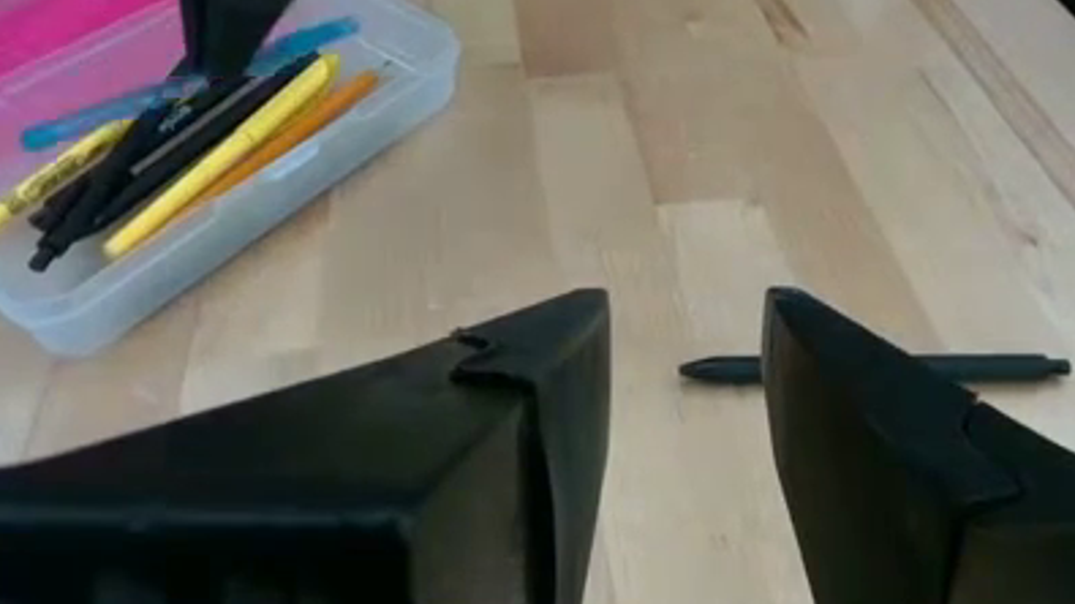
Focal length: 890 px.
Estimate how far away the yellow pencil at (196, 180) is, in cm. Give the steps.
Physical size: about 13.8 cm
Opposite edges: (109, 256), (340, 57)
Size in the image = sqrt((340 - 109)^2 + (256 - 57)^2) = 305 px
Distance from the camera = focal length * physical size / size in the image = 890 * 13.8 / 305 = 40.3 cm
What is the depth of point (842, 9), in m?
0.517
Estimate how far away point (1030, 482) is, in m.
0.061
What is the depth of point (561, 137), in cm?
42.4
